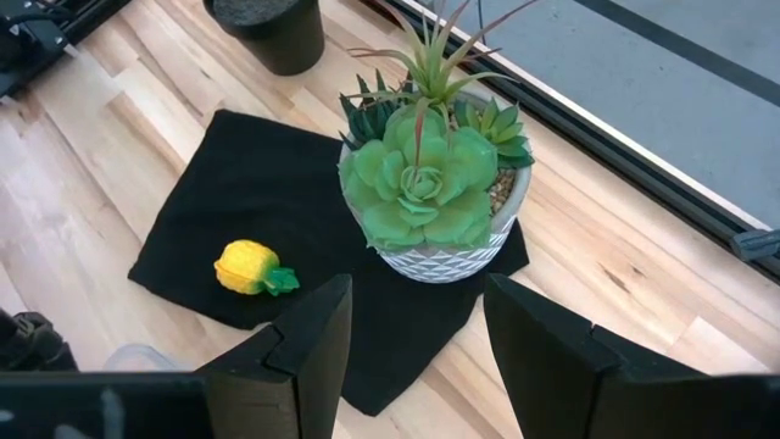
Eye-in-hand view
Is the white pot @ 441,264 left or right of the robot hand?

Right.

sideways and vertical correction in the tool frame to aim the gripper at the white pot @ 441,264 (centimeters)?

3.0 centimeters to the right, 7.7 centimeters down.

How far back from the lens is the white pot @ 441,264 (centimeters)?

29.6 centimeters.

